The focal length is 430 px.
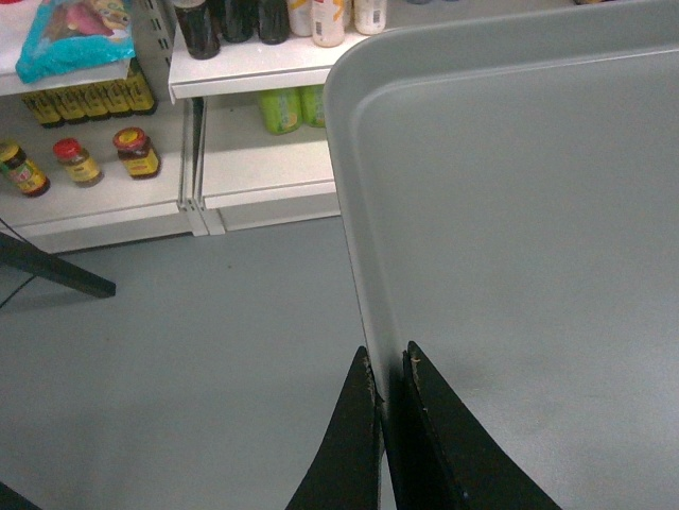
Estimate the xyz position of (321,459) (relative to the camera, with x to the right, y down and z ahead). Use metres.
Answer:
(-0.004, 0.030, 0.066)

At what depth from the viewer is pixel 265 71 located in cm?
83.5

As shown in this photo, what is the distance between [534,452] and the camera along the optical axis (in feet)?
0.303

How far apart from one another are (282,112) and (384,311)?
103.8 cm

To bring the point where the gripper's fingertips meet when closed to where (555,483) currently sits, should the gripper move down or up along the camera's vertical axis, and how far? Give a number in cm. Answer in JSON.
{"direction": "down", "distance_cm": 2.4}

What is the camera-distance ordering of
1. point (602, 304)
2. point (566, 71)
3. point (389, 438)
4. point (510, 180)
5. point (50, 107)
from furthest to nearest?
point (50, 107)
point (566, 71)
point (510, 180)
point (602, 304)
point (389, 438)

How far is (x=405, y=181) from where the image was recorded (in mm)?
132

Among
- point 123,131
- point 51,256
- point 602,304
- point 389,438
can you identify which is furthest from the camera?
point 123,131

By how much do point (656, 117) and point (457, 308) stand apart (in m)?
0.102

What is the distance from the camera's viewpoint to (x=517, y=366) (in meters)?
0.102

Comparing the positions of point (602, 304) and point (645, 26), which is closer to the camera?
point (602, 304)

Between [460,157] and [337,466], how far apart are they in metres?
0.104

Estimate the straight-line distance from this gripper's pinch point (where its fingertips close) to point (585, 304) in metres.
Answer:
0.055

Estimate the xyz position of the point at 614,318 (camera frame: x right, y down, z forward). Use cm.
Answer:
(6.8, 1.4, 10.7)

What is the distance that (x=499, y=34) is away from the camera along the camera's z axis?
0.148m

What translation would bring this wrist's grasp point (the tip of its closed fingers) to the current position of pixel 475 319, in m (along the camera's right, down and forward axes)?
(0.024, -0.008, 0.009)

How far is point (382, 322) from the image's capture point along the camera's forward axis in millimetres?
101

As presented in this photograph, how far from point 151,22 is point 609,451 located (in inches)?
49.90

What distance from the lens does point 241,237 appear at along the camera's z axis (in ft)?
3.781

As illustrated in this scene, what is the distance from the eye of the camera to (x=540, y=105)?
0.145m

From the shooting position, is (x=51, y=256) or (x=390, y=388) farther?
(x=51, y=256)

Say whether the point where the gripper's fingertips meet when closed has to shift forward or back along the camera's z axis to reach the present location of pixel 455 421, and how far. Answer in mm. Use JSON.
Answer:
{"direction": "back", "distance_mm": 28}

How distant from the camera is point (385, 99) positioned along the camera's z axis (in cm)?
14.9

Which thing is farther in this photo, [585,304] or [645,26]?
[645,26]

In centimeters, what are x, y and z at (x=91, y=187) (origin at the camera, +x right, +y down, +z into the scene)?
(-61.3, -18.4, 102.7)

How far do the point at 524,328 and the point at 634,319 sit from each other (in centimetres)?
2.8

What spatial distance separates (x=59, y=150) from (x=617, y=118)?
1.102 meters
